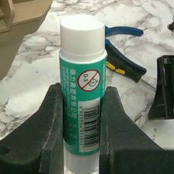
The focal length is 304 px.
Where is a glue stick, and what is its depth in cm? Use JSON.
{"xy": [83, 99], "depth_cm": 12.3}
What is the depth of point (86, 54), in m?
0.12
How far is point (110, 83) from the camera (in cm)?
57.2
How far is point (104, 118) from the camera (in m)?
0.10
